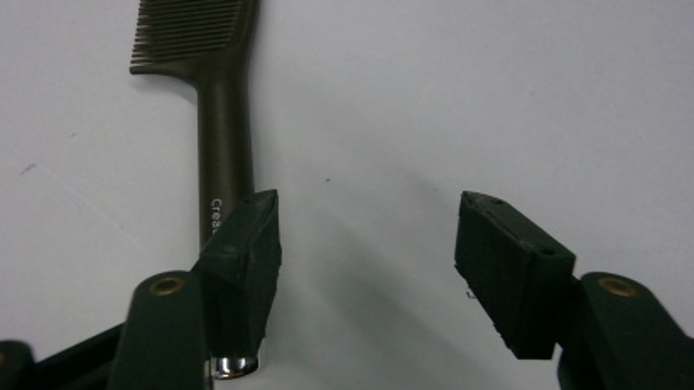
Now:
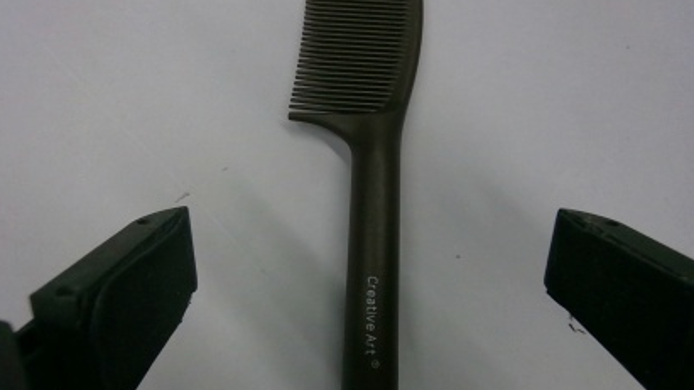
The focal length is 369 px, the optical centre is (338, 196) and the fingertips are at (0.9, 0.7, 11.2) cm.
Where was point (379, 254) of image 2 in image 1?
[223, 176]
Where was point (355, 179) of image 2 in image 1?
[200, 115]
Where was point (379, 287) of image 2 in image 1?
[225, 207]
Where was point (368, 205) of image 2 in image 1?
[212, 134]
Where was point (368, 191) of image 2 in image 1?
[211, 121]
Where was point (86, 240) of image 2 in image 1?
out of view
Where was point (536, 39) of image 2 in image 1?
out of view
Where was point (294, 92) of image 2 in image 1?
[135, 48]
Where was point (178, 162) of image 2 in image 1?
[20, 136]
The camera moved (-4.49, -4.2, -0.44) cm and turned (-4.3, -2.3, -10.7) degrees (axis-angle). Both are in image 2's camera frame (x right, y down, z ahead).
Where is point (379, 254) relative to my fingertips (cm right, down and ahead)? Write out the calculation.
Match in image 1: (223, 176)
Lens distortion: small
Corrected for the turn = (223, 176) rotated by (4.3, 2.3, 10.7) degrees = (246, 129)
Disparity in x = 246 − 379 = -133 px
Pixels from centre = 246 − 338 = -92 px
Depth = (focal length × move right − pixels from centre × move ahead) ÷ disparity = (369 × (-4.49) − (-92) × (-0.44)) ÷ (-133) = (-1656.81 − 40.48) ÷ (-133) = -1697.29 ÷ (-133) = 12.8 cm
Right of the camera = (x − centre x) × depth ÷ focal length = (379 − 338) × 12.8 ÷ 369 = 1.4 cm
Down from the camera = (y − centre y) × depth ÷ focal length = (254 − 196) × 12.8 ÷ 369 = 2.0 cm
From the fingertips = (right, down, depth) − fingertips = (1.4, 2.0, 12.8) − (0.9, 0.7, 11.2) = (0.5, 1.3, 1.6) cm
Is that point where the fingertips would close? maybe
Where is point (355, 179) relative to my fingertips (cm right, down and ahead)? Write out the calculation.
Match in image 1: (200, 115)
Lens distortion: small
Corrected for the turn = (200, 115) rotated by (4.3, 2.3, 10.7) degrees = (234, 64)
Disparity in x = 234 − 355 = -121 px
Pixels from centre = 234 − 338 = -104 px
Depth = (focal length × move right − pixels from centre × move ahead) ÷ disparity = (369 × (-4.49) − (-104) × (-0.44)) ÷ (-121) = (-1656.81 − 45.76) ÷ (-121) = -1702.57 ÷ (-121) = 14.1 cm
Right of the camera = (x − centre x) × depth ÷ focal length = (355 − 338) × 14.1 ÷ 369 = 0.6 cm
Down from the camera = (y − centre y) × depth ÷ focal length = (179 − 196) × 14.1 ÷ 369 = -0.6 cm
From the fingertips = (right, down, depth) − fingertips = (0.6, -0.6, 14.1) − (0.9, 0.7, 11.2) = (-0.3, -1.3, 2.9) cm
Is that point where the fingertips would close? no
